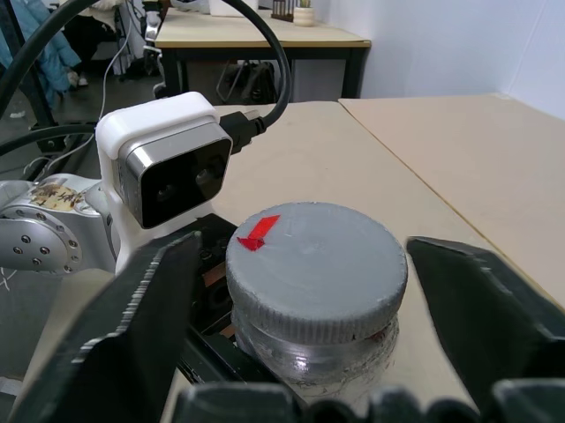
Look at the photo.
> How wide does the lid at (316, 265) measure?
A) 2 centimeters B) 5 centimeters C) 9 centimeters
B)
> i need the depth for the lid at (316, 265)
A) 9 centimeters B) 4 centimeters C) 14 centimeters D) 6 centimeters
A)
